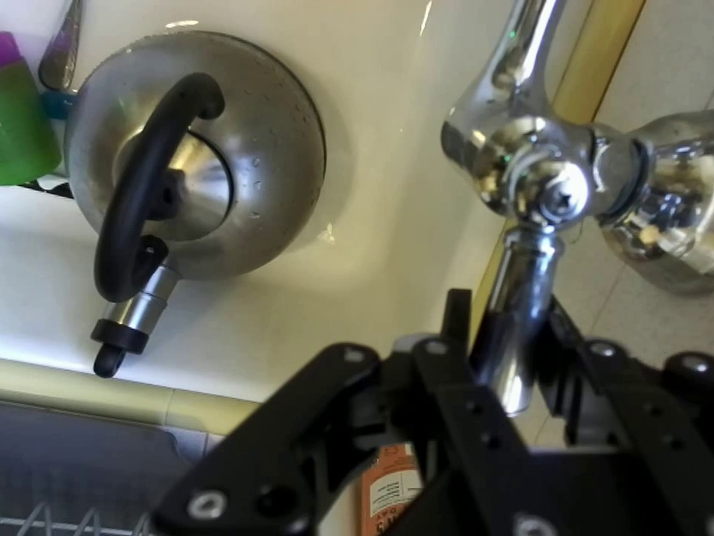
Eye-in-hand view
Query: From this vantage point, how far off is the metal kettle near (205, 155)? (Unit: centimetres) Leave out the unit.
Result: 35.3
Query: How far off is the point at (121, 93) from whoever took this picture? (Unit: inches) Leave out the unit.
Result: 14.7
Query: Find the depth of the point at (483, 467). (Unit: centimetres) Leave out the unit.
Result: 8.1
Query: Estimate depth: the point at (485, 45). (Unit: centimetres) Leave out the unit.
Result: 41.6
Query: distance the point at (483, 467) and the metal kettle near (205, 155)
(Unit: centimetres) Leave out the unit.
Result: 31.2
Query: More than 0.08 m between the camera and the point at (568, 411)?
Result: Yes
